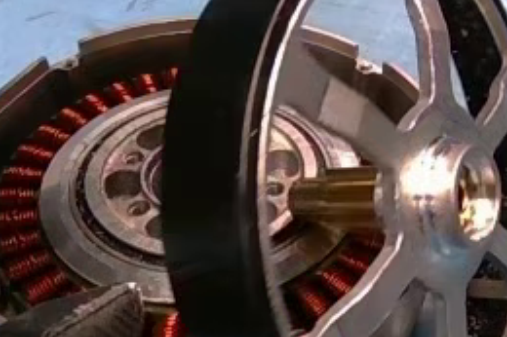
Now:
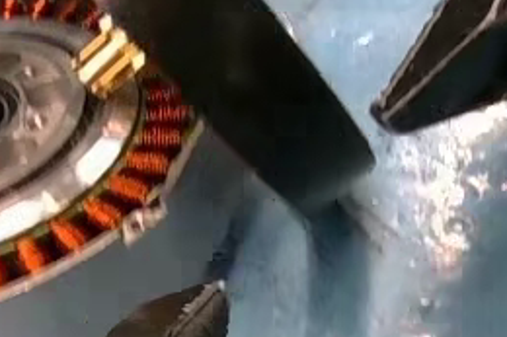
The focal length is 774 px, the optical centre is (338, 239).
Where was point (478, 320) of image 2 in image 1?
out of view
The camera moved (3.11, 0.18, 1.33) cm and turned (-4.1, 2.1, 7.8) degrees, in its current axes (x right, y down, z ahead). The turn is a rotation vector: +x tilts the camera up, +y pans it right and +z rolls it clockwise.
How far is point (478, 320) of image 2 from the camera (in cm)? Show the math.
Match in image 1: out of view, so can't triangulate
Estimated depth ≈ 13.4 cm
